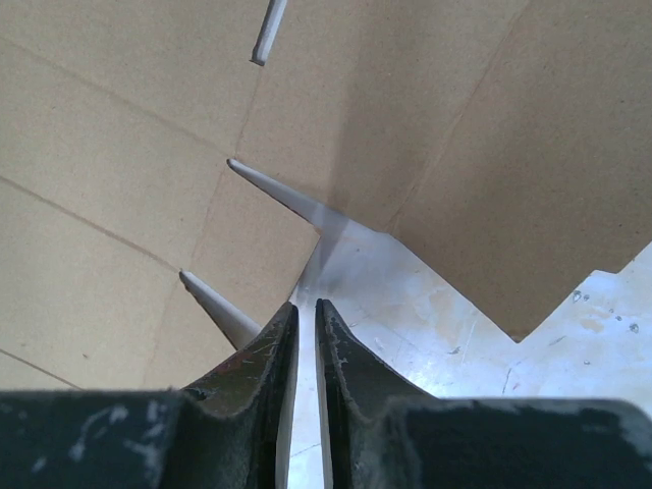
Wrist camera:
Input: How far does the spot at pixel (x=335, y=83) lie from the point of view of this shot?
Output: Its depth is about 12.0 centimeters.
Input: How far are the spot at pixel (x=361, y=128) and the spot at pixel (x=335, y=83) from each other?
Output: Approximately 1.4 centimeters.
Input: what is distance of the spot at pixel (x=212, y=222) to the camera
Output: The depth is 14.4 centimeters.
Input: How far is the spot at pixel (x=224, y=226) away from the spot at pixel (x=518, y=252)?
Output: They're about 9.1 centimeters apart.
